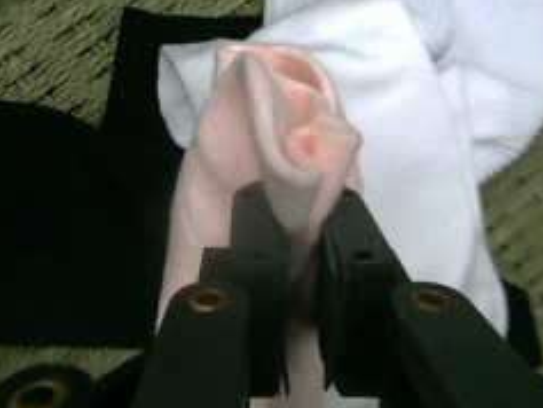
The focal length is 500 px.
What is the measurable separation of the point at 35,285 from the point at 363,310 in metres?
0.122

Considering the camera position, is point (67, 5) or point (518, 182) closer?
point (67, 5)

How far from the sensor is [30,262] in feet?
0.521

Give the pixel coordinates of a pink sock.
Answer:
(276, 131)

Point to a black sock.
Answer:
(24,225)

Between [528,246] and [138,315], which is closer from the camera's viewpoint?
[138,315]

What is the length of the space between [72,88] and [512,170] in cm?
17.4

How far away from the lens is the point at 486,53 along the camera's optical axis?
7.43 inches

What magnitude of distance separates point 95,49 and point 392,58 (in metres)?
0.107

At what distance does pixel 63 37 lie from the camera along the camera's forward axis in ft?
0.584

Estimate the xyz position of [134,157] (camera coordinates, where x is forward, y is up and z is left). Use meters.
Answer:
(0.152, 0.015, 0.043)

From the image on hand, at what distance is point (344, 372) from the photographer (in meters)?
0.083

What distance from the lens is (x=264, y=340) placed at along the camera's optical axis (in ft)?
0.261

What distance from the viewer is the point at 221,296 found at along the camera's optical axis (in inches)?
2.87

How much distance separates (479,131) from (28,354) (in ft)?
0.565

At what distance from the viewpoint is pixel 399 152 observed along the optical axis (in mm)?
162

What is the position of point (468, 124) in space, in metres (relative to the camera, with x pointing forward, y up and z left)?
(0.171, 0.027, -0.066)

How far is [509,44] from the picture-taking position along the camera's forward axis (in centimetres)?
19.6

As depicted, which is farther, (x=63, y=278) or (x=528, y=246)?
(x=528, y=246)
